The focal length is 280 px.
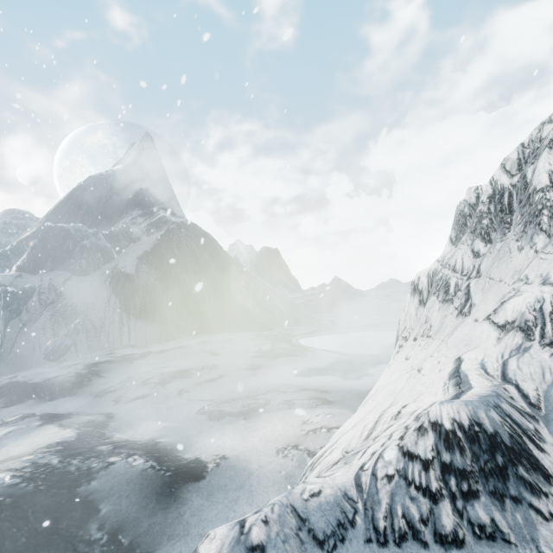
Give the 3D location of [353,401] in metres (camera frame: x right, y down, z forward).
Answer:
(1.51, 2.44, 5.39)

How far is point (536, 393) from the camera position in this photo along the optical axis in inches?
69.7

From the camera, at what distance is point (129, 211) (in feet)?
113

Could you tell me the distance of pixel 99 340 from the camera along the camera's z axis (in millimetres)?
15477

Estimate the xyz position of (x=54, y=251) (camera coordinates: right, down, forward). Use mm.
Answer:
(-17096, -1966, 21328)

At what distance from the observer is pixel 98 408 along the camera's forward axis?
264 inches

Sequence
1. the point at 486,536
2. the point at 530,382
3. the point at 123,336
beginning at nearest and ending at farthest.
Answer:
the point at 486,536
the point at 530,382
the point at 123,336

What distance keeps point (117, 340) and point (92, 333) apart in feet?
4.81

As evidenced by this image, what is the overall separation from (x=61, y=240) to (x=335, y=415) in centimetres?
2525

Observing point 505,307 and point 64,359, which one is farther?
point 64,359

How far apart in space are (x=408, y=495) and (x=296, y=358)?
8944mm

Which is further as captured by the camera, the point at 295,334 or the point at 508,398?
the point at 295,334

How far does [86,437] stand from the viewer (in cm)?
452

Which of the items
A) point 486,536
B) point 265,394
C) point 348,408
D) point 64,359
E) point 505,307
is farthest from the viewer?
point 64,359

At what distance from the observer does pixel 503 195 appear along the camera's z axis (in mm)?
3299

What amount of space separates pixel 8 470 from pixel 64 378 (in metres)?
7.32

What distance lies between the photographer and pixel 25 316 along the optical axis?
1622 centimetres

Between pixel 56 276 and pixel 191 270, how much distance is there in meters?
9.21

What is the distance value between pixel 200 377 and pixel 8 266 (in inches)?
1299

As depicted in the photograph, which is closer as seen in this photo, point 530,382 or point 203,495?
point 530,382

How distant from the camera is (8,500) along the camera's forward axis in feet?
8.65

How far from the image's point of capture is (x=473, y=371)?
206cm

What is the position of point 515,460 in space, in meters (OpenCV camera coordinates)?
(1.25, 0.96, 1.45)
